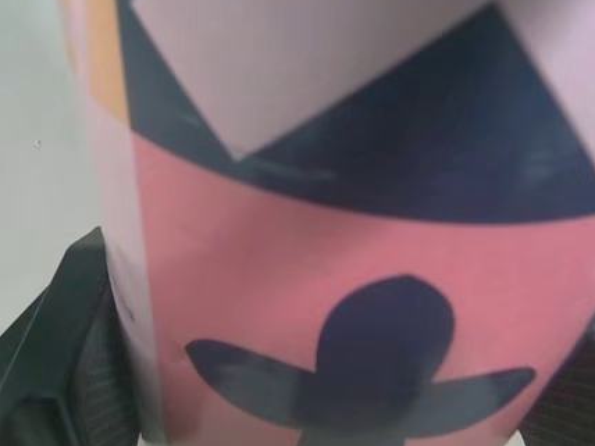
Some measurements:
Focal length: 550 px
Is it the case that the point at column 166, row 424 is closer to the camera than the point at column 584, row 27? Yes or no? no
Which is nearer in depth, the point at column 49, row 291 or the point at column 228, row 64? For the point at column 49, row 291 versus the point at column 228, row 64, closer to the camera is the point at column 228, row 64.
how far is it the point at column 49, row 291 to the point at column 192, row 6
Report lengths in m. The vector from the point at column 49, row 291 to the point at column 192, row 6 has a length of 0.040 m.
For this image, determine the depth of the point at column 192, row 6. Report lengths in m. The estimated depth of the point at column 192, row 6 from the camera is 0.043 m.
how far is the point at column 157, row 398 from the point at column 584, row 27 in real life
Report lengths in m. The distance of the point at column 584, row 27 from the point at column 157, row 398 is about 0.056 m.
